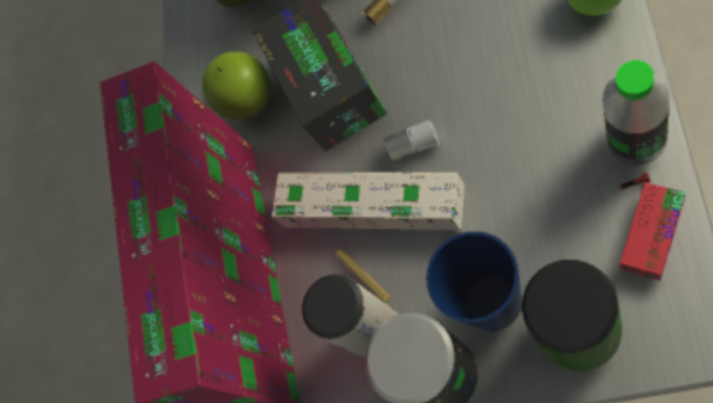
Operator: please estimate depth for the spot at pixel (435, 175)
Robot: Somewhere near 78.1cm.
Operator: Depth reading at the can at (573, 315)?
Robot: Roughly 62.5cm from the viewpoint.
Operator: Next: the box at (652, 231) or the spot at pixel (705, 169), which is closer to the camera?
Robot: That would be the box at (652, 231).
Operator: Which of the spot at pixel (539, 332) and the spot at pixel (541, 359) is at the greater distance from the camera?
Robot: The spot at pixel (541, 359).
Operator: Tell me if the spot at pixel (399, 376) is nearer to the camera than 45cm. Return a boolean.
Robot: false
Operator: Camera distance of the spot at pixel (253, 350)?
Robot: Roughly 72.7cm.
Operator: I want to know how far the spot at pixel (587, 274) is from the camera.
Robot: 63.2cm.
